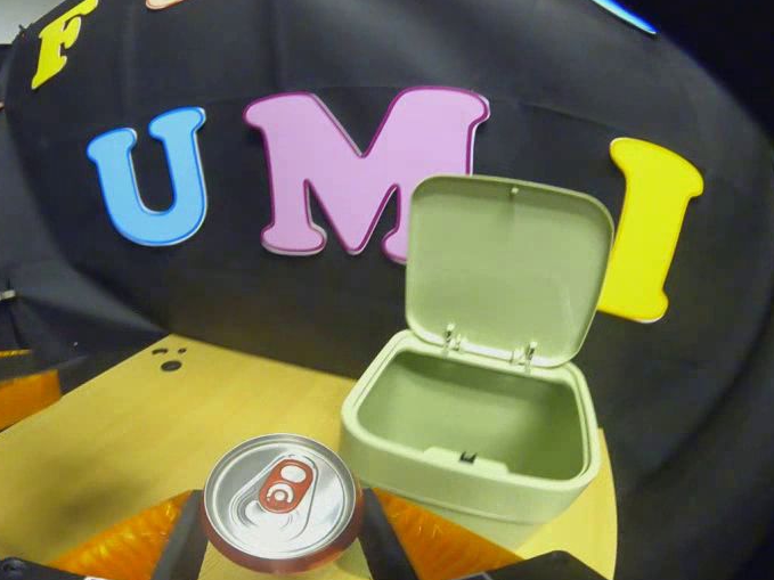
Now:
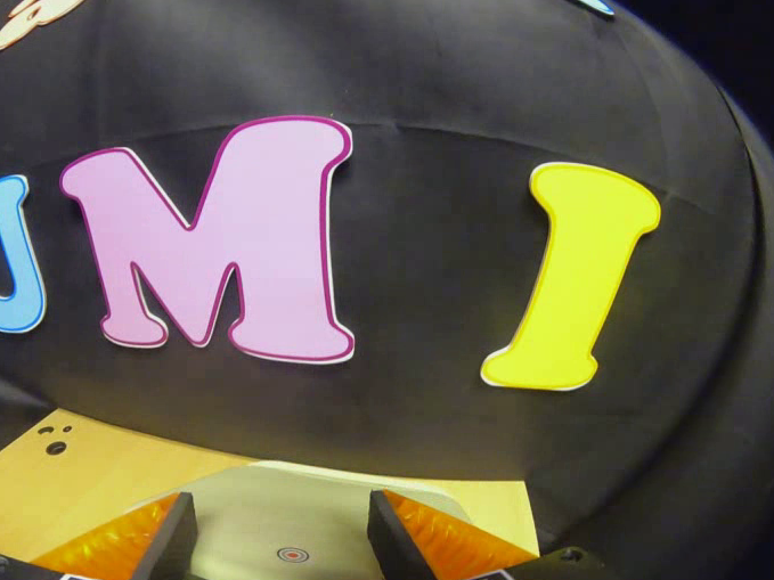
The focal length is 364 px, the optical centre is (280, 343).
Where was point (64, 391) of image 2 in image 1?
[186, 314]
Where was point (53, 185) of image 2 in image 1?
[232, 117]
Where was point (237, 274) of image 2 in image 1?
[398, 193]
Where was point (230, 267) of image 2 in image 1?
[393, 187]
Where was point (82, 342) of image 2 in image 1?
[230, 256]
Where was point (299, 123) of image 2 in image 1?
[451, 92]
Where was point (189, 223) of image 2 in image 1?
[362, 153]
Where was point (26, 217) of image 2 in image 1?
[199, 142]
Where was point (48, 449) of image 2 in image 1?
[162, 367]
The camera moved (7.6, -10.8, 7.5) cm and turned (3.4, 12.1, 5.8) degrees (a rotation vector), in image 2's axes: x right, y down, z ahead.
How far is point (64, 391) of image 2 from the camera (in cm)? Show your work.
In image 1: (186, 314)
Lens distortion: too large to triangulate
Depth by eye ≈ 58.2 cm
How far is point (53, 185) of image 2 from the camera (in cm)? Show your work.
In image 1: (232, 117)
Lens distortion: too large to triangulate
Depth by eye ≈ 32.3 cm
